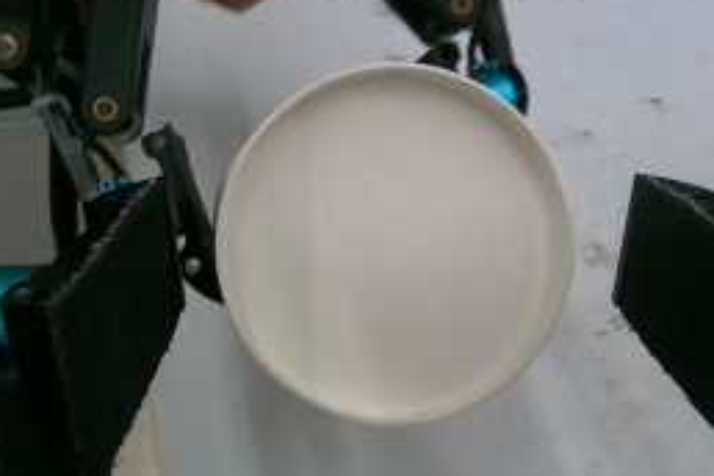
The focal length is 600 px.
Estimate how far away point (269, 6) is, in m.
0.37
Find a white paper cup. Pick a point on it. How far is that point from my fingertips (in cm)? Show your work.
Where the fingertips would meet: pixel (398, 280), depth ≈ 11.2 cm
White paper cup: pixel (394, 225), depth ≈ 9.9 cm
Ahead = object depth − fingertip depth = 9.9 − 11.2 = -1.3 cm
Right of the fingertips ≈ -0.2 cm
Down from the fingertips ≈ -1.0 cm
Straight-line distance = √(ahead² + right² + down²) = √((-1.3)² + (-0.2)² + (-1.0)²) = 1.7 cm
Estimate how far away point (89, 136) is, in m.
0.13
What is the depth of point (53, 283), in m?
0.07
